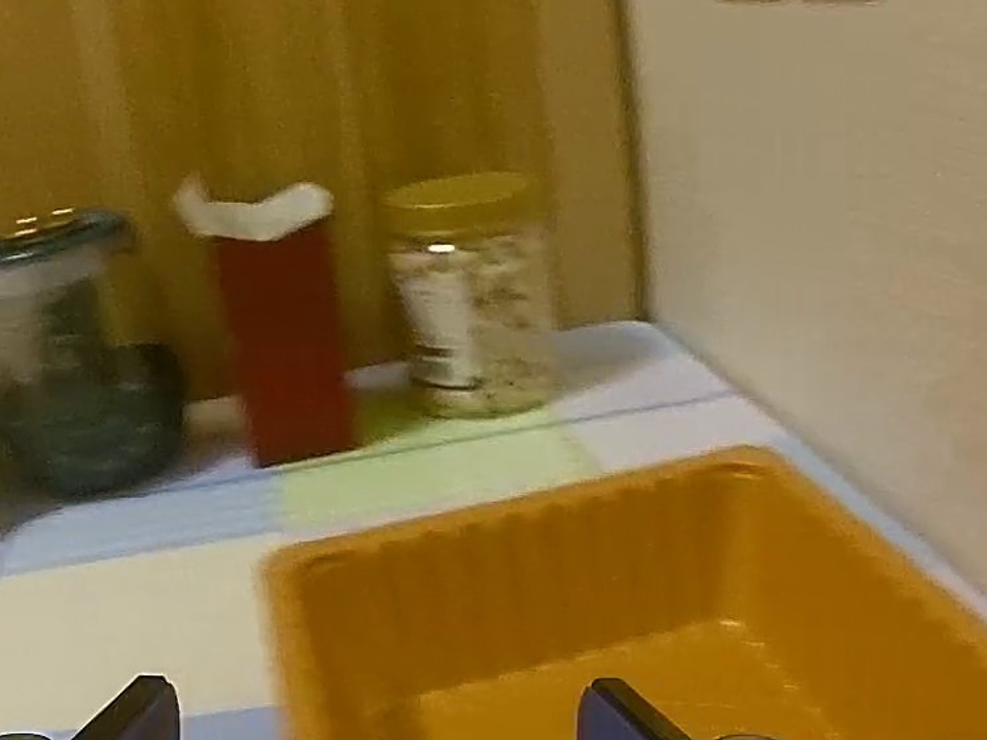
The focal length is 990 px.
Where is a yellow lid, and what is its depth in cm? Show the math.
Pixel: (464, 206)
Endpoints: (388, 218), (535, 195)
Span in the image = sqrt((535 - 388)**2 + (218 - 195)**2) = 149 px
Physical span ~ 9.0 cm
Depth = focal length * physical span / span in the image = 990 * 9.0 / 149 = 59.8 cm
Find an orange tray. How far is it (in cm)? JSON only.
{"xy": [443, 645], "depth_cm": 37.4}
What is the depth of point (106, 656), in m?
0.44
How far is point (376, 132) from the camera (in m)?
0.65
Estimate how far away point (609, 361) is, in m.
0.66
